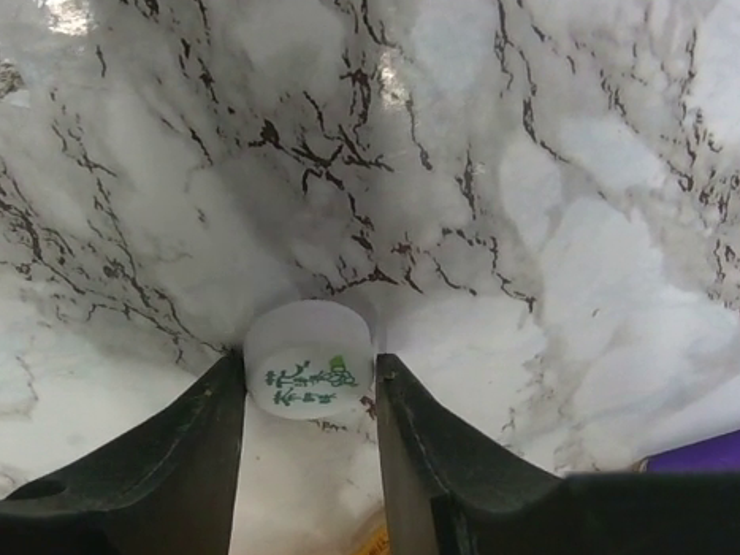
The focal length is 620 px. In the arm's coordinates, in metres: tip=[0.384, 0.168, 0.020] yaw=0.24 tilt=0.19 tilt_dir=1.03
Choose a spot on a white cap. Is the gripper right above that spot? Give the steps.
White cap: at (309, 355)
Going straight down, the gripper lands at: (308, 366)
Error right in the image ≈ 0.000 m
Error up in the image ≈ 0.012 m
Image right, in the arm's axes = (cos(yaw), sin(yaw)) = (cos(0.24), sin(0.24)) = (0.971, 0.238)
Image up, in the arm's axes = (-sin(yaw), cos(yaw)) = (-0.238, 0.971)
Move = error right × image right + error up × image up = 0.000 × (0.971, 0.238) + 0.012 × (-0.238, 0.971) = (-0.003, 0.012) m
New position = tip + move = (0.384, 0.168) + (-0.003, 0.012) = (0.381, 0.180) m
Length of the move = √((-0.003)² + 0.012²) = 0.012 m
Lined up (within 0.02 m)? 0.012 < 0.02, so yes
